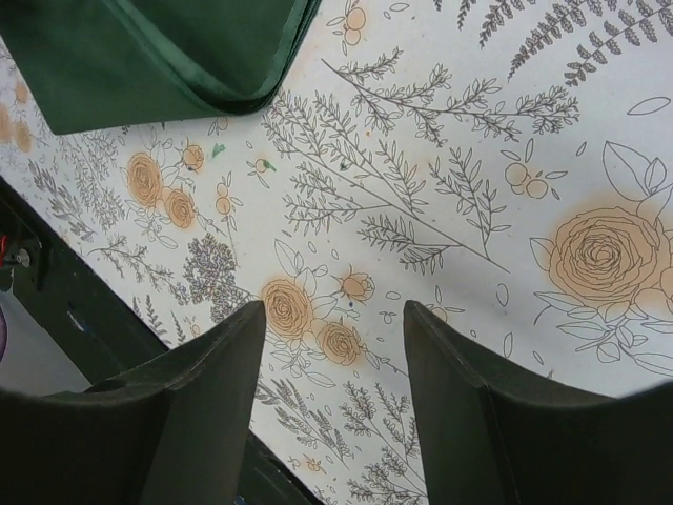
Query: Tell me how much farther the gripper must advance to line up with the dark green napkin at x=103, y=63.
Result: 6 in
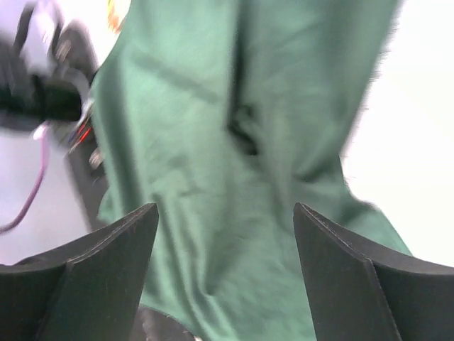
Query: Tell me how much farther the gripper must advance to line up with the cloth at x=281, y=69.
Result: 5 in
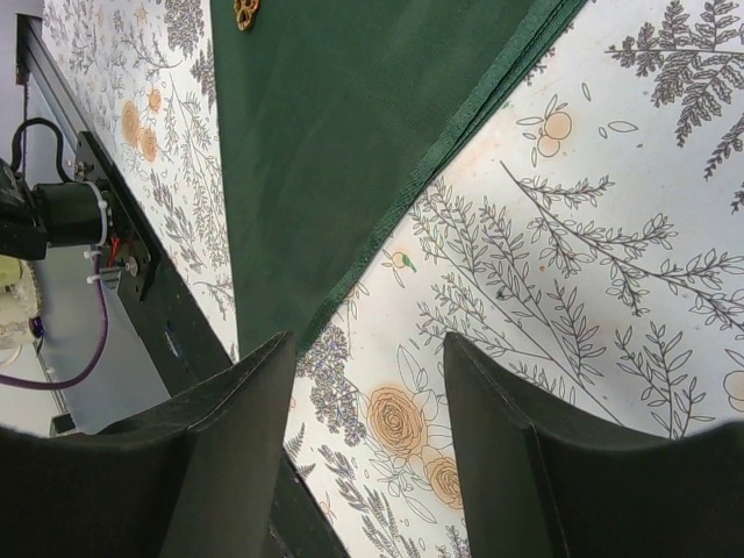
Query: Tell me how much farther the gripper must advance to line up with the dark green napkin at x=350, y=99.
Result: 5 in
